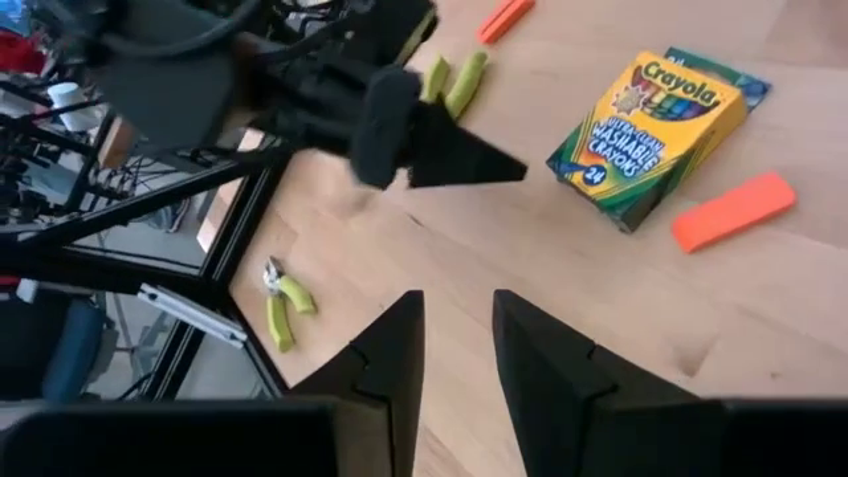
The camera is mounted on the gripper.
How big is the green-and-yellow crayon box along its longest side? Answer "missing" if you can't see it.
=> 11.8 centimeters
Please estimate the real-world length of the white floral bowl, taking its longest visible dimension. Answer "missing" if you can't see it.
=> missing
